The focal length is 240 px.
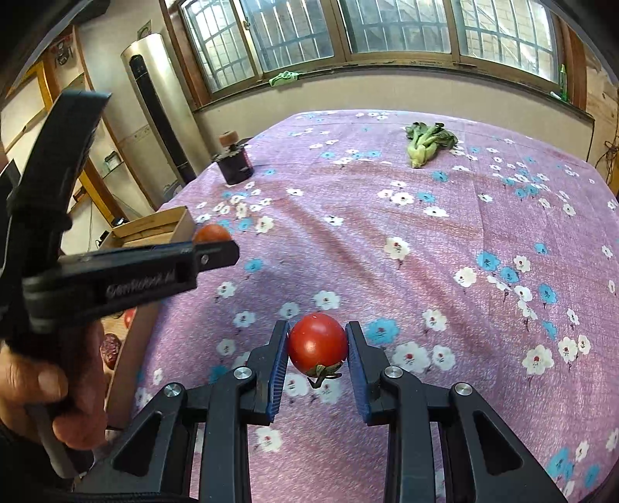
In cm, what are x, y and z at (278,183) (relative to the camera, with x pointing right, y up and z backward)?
(-5.4, 11.9, -32.7)

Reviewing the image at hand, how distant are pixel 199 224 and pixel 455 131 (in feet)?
1.673

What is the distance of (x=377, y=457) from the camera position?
10.8cm

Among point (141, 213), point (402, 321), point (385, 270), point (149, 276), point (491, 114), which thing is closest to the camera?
point (149, 276)

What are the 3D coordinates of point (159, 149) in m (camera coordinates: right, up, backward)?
(-1.444, 1.083, -1.653)

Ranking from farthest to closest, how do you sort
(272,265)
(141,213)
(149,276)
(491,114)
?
(141,213)
(491,114)
(272,265)
(149,276)

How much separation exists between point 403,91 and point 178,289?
4.227 ft

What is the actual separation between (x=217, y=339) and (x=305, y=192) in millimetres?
210

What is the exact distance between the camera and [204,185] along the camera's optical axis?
411mm

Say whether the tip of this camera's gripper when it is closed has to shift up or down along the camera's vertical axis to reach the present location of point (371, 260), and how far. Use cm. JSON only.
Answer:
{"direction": "up", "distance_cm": 4.2}

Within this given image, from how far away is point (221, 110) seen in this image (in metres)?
1.491

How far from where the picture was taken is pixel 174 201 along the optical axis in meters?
0.404

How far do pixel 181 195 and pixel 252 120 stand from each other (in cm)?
141.1

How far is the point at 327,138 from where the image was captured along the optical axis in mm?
439

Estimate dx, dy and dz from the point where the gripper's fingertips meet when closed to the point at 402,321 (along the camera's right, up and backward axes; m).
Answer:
(0.063, -0.004, -0.036)

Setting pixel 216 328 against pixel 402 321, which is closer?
pixel 402 321

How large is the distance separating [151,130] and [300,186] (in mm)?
2191

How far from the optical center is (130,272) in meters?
0.066

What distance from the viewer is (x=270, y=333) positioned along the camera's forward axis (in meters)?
0.186

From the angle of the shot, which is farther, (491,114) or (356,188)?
(491,114)

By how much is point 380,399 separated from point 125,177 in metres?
2.252

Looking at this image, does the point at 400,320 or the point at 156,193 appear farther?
the point at 156,193

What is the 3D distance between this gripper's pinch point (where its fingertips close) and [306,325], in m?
0.024

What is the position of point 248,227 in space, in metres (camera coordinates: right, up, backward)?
(-0.085, 0.049, -0.289)

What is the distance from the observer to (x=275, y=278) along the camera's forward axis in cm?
22.2

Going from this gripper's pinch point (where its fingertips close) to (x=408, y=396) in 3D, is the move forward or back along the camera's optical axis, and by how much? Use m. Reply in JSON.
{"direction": "back", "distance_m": 0.065}

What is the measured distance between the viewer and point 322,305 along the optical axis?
19.2cm
